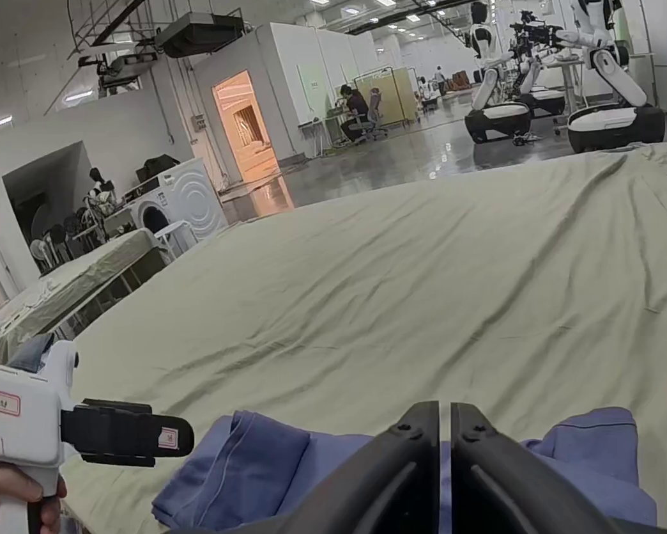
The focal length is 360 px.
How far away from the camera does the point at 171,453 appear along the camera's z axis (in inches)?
11.22

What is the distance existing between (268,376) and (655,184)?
79.2cm

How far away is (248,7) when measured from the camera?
762.4cm

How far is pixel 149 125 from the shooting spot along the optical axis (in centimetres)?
699.6

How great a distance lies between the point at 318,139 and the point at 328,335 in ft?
24.48

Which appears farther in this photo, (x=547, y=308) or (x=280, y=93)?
(x=280, y=93)

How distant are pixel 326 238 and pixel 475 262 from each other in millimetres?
444

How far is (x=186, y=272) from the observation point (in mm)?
1166

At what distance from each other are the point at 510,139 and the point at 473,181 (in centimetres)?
298.5

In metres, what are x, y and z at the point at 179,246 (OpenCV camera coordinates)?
(-1.206, -0.145, 2.715)

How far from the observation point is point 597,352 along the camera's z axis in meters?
0.28

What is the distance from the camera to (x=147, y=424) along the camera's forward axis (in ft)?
0.92

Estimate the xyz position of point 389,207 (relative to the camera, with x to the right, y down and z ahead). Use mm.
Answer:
(146, -159, 955)

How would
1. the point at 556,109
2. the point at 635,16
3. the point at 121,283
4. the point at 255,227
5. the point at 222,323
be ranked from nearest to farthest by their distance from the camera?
the point at 222,323, the point at 255,227, the point at 121,283, the point at 635,16, the point at 556,109

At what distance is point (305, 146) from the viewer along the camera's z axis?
7.32 metres

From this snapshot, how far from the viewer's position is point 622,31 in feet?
6.62

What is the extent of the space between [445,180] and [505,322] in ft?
2.39

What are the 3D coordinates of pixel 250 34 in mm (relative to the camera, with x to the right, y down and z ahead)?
(-2025, -4659, 6559)

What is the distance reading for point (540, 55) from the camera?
3.64 m

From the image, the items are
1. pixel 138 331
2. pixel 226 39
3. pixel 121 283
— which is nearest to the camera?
pixel 138 331

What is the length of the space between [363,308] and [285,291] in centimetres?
21.3

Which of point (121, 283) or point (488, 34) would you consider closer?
point (121, 283)

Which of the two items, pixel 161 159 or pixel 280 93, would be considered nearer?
pixel 161 159
